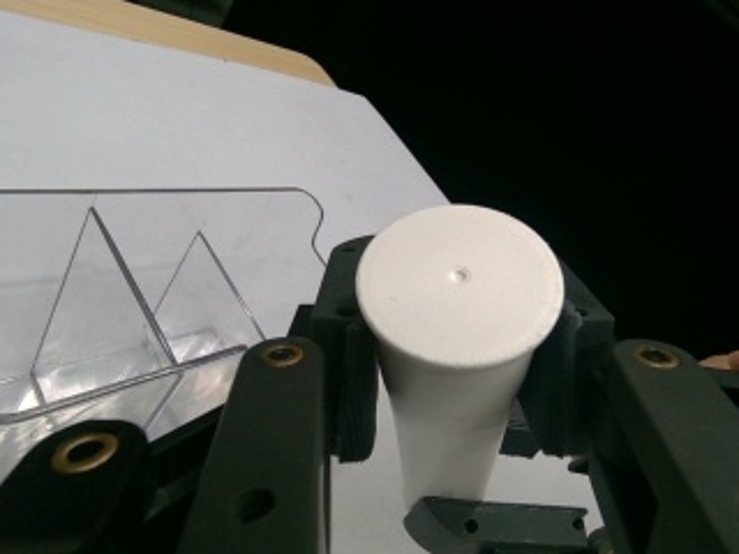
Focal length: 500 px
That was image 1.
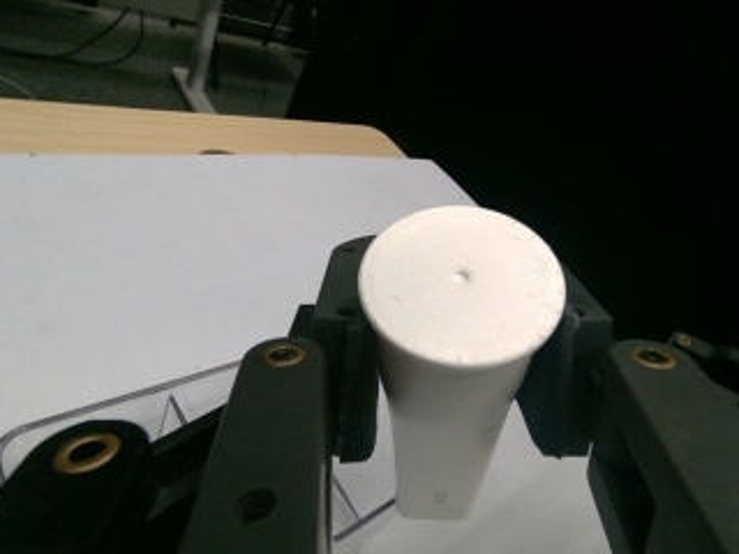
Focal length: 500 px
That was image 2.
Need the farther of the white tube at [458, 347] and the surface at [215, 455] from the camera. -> the white tube at [458, 347]
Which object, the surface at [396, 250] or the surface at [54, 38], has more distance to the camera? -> the surface at [54, 38]
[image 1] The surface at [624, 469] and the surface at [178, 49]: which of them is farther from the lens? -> the surface at [178, 49]
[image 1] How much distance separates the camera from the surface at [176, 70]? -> 40.0 cm
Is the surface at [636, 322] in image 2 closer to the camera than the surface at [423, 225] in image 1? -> no
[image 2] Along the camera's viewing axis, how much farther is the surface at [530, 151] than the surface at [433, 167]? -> 35.1 cm
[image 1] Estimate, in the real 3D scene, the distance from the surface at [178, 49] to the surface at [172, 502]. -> 43.4 cm
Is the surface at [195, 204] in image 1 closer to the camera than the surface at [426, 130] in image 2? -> yes
